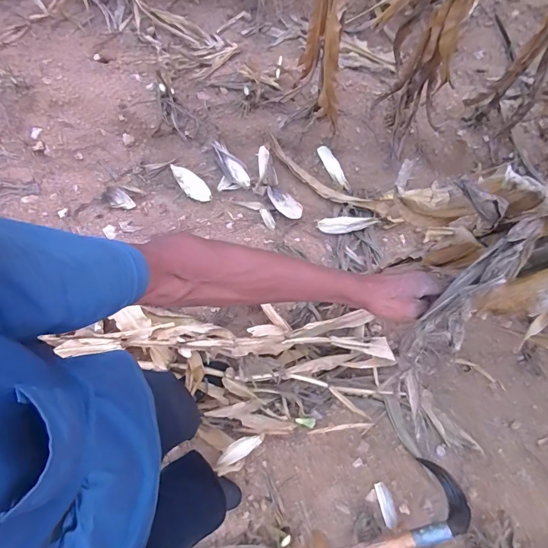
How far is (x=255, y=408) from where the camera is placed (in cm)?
135.1

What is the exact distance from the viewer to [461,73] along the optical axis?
70.68 inches

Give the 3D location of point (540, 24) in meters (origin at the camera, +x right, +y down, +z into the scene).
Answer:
(1.191, -1.116, 1.686)

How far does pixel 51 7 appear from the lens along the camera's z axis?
1832 mm

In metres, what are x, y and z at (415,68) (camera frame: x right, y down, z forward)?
(0.482, -0.700, 1.284)

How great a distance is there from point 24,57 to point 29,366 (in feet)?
6.666

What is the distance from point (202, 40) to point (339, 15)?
103.6 cm

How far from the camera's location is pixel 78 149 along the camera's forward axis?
5.304 feet

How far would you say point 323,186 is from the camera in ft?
5.155

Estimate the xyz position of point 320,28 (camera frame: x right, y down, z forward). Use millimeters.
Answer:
(150, -784, 1207)

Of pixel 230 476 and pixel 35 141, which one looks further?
pixel 35 141

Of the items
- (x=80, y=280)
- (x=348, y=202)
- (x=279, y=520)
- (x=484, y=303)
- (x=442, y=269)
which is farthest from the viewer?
(x=348, y=202)

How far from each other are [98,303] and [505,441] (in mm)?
1552

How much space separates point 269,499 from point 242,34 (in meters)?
1.977

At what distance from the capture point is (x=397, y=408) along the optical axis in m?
1.342

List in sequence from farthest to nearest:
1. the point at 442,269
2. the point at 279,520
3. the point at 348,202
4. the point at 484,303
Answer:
the point at 348,202 > the point at 279,520 > the point at 442,269 > the point at 484,303

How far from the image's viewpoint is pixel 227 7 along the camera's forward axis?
181.9cm

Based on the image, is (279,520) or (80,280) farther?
(279,520)

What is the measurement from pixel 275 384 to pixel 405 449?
513 mm

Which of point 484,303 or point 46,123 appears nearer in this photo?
point 484,303

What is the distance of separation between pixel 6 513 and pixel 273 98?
1599mm

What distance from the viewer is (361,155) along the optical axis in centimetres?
161.4

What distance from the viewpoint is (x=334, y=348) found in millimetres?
1350
